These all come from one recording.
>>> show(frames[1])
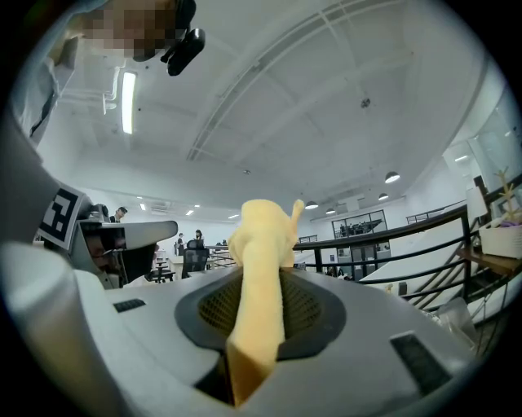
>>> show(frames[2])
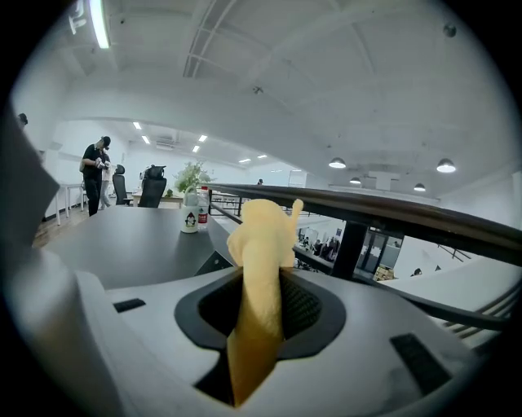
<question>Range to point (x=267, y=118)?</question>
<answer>10 feet</answer>
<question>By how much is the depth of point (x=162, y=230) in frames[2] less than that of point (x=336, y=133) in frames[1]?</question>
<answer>7 feet</answer>
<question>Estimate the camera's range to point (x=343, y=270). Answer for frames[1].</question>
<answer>21 feet</answer>
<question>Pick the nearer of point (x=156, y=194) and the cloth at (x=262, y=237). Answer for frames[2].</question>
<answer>The cloth at (x=262, y=237)</answer>
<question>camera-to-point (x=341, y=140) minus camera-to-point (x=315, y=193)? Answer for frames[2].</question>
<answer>11 feet</answer>
